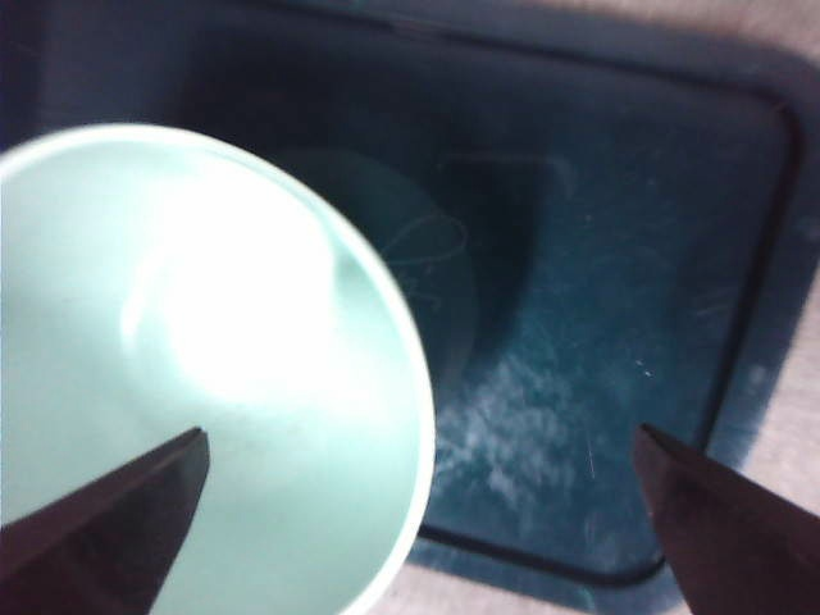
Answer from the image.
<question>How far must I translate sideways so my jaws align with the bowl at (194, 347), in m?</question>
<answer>Left by 0.070 m.</answer>
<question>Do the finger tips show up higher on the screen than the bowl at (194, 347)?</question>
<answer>No.</answer>
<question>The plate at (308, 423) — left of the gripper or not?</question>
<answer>Yes.</answer>
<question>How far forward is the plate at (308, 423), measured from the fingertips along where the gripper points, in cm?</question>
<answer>4.5 cm.</answer>
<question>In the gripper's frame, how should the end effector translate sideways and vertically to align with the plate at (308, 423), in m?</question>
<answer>Left by 0.035 m, down by 0.024 m.</answer>
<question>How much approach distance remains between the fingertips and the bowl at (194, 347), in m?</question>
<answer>0.056 m.</answer>
